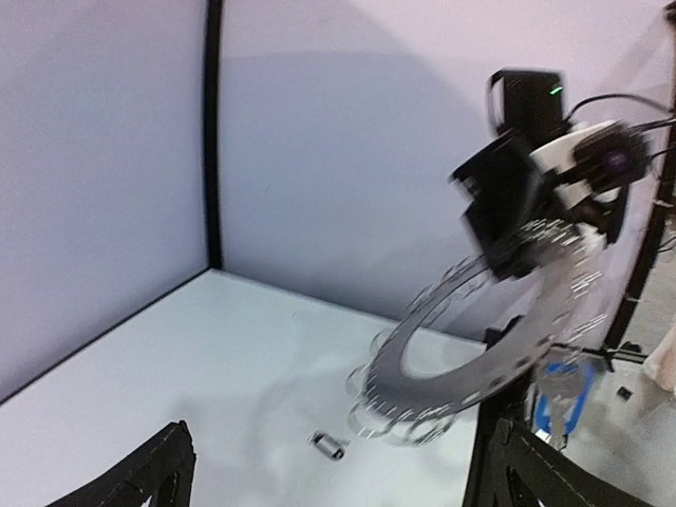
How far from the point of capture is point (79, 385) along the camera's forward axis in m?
0.50

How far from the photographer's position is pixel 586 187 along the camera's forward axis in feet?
0.65

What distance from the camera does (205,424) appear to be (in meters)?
0.47

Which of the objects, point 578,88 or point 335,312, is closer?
point 578,88

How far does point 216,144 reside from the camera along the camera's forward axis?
0.84 m

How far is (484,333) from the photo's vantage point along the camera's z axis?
0.74 m

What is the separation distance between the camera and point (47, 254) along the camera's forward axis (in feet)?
1.68

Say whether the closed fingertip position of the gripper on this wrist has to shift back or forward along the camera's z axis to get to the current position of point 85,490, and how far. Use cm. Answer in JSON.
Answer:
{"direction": "back", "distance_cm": 4.0}

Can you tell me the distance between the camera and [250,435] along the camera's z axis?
0.47m

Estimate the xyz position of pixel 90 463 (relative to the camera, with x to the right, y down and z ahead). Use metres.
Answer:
(-0.332, 0.288, 0.367)

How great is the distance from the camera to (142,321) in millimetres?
693

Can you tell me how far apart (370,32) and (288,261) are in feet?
1.82

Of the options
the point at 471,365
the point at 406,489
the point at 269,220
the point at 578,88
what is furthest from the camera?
the point at 269,220

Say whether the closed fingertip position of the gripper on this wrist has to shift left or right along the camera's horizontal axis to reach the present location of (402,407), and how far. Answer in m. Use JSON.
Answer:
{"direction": "right", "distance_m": 0.030}

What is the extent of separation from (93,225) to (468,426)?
0.75m

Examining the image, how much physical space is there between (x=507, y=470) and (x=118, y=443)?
1.730 ft

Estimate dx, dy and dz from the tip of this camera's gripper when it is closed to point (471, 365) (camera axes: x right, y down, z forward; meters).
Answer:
(0.056, -0.008, 0.046)

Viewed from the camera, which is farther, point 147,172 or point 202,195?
point 202,195

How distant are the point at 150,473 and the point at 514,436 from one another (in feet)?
0.31

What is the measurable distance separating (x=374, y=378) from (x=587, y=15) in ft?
2.31

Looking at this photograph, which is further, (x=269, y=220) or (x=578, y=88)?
(x=269, y=220)

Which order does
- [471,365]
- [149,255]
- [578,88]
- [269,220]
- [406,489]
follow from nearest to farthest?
[471,365] → [406,489] → [578,88] → [149,255] → [269,220]

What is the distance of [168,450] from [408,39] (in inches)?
28.11

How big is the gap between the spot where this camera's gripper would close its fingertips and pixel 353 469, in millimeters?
406

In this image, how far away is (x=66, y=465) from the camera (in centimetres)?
35.2

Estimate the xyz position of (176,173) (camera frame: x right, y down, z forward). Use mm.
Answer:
(-357, -189, 778)

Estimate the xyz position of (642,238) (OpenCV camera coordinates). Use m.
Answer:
(0.612, -0.033, 0.527)
